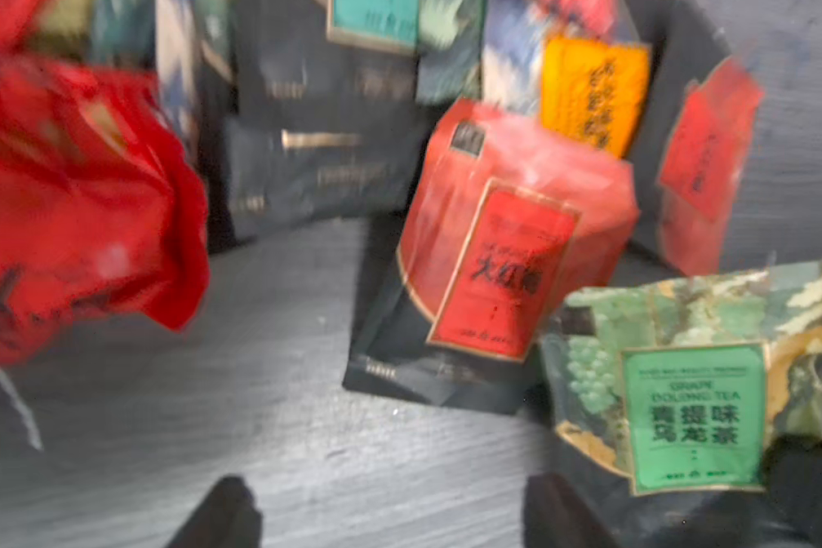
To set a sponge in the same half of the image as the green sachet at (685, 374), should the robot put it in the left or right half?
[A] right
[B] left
A
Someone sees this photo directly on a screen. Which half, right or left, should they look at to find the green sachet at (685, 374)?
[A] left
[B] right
B
